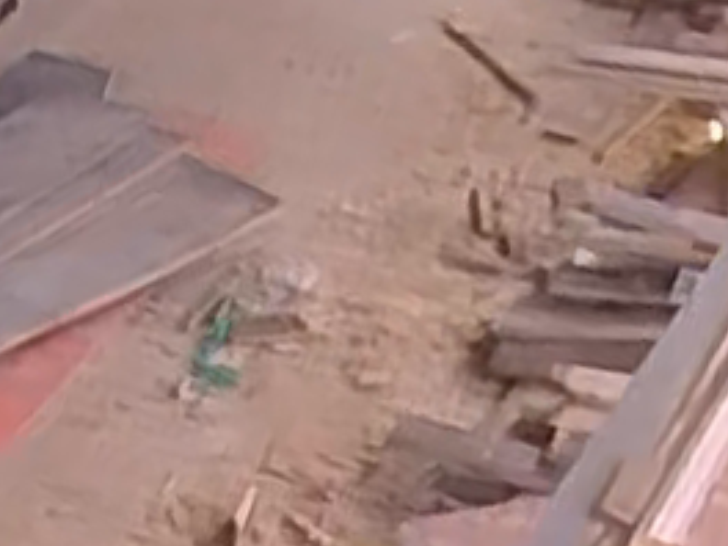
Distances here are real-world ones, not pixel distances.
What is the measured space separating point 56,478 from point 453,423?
581mm

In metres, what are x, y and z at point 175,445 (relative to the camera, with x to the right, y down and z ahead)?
(-0.279, 0.255, 2.542)

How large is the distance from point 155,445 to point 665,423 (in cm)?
153.7

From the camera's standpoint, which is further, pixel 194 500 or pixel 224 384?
pixel 224 384

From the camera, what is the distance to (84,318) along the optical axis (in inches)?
107.52

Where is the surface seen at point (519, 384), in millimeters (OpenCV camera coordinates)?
(225, 162, 2548)

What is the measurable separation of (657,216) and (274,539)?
90.3cm

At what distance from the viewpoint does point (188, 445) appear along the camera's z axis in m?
2.54

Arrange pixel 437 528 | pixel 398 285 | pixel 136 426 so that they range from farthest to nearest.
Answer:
pixel 398 285, pixel 136 426, pixel 437 528

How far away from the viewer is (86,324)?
272.5cm

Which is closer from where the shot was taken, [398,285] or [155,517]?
[155,517]

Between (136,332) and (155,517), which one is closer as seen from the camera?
(155,517)

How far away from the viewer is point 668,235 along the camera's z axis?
279.5cm

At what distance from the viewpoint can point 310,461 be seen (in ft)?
8.07

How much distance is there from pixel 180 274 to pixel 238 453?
1.427 feet

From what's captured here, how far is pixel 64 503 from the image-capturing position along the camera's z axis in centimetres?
243.0

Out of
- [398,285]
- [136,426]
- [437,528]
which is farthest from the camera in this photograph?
[398,285]

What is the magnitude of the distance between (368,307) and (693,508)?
1766mm

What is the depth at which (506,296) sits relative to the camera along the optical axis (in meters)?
2.79

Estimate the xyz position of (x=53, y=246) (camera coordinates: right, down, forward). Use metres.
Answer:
(-0.517, -0.044, 2.851)

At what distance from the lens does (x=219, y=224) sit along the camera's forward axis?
2.98 metres

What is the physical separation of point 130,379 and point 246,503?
380 millimetres

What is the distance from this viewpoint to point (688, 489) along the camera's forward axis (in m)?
1.04
